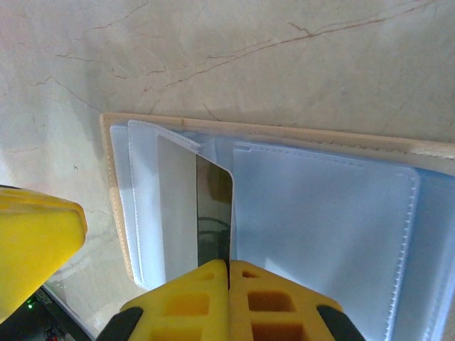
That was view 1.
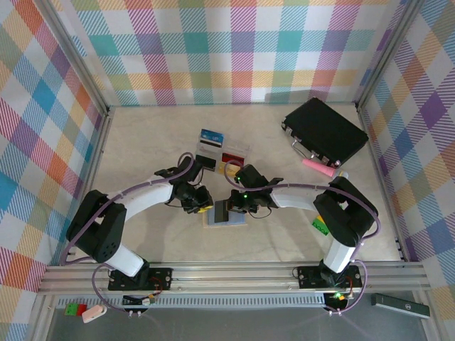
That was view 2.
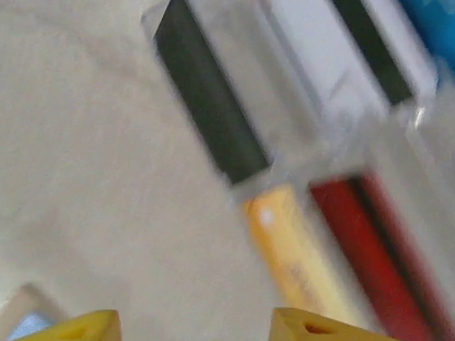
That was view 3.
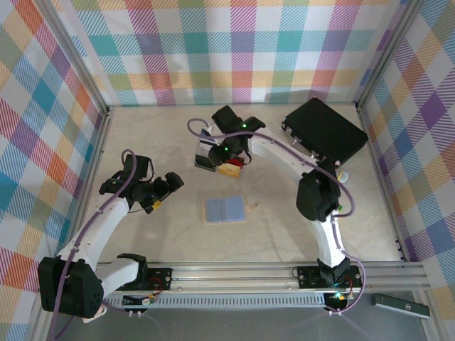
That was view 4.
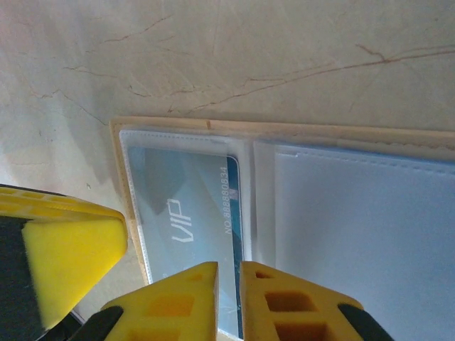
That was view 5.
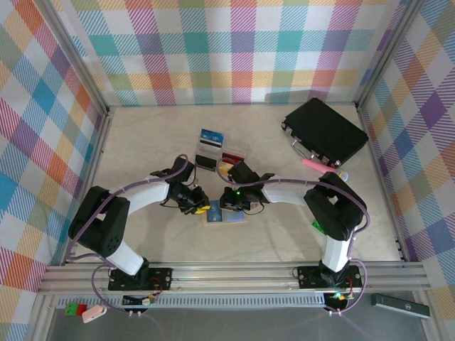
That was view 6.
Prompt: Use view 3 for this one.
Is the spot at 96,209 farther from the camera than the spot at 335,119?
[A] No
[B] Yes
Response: [B] Yes

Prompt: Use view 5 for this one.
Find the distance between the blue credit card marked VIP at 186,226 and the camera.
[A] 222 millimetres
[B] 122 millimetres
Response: [B] 122 millimetres

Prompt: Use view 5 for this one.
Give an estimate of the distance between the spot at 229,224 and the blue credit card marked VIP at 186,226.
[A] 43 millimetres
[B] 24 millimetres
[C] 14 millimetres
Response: [B] 24 millimetres

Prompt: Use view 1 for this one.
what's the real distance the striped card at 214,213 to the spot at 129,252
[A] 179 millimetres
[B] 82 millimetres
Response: [B] 82 millimetres

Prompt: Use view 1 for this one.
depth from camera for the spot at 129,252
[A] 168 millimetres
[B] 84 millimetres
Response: [A] 168 millimetres

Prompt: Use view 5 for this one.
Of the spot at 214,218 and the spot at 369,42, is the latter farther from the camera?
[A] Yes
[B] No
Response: [B] No

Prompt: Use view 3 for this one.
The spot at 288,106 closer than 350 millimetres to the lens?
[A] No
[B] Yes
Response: [B] Yes

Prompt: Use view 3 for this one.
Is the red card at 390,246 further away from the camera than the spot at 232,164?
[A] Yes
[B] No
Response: [B] No

